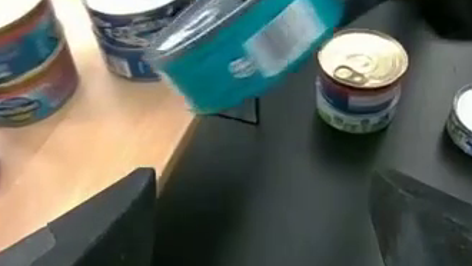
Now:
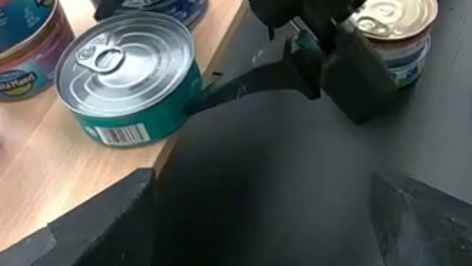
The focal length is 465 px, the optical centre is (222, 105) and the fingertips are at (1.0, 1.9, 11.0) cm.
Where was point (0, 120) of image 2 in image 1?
[2, 144]
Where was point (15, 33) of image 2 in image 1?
[25, 63]
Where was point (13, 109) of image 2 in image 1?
[15, 134]
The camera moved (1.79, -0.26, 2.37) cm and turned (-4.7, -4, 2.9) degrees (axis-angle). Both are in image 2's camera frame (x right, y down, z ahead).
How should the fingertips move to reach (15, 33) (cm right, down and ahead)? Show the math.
In image 1: (25, 63)
Lens distortion: small
Corrected for the turn = (25, 63) rotated by (4.7, 4, -2.9) degrees = (58, 35)
Shift in x = 58 - 15 = 43 px
Pixels from centre = 58 - 222 = -164 px
Depth = (focal length · move right - pixels from centre · move ahead) / shift = (465 · 1.79 - (-164) · 2.37) / 43 = (832.35 - (-388.68)) / 43 = 1221.03 / 43 = 28.4 cm
Right of the camera ≈ -12.8 cm
Down from the camera ≈ -4.4 cm
From the fingertips = (right, down, depth) - fingertips = (-12.8, -4.4, 28.4) - (1.0, 1.9, 11.0) = (-13.8, -6.3, 17.4) cm
Would closing now pinch that exact spot? no
